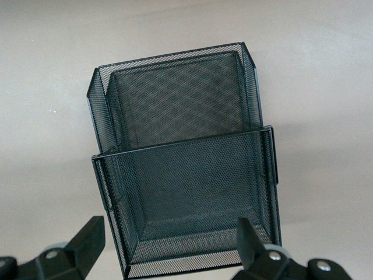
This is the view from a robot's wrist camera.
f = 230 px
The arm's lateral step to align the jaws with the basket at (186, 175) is 0.01m to the right.
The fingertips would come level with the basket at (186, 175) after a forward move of 0.29m.
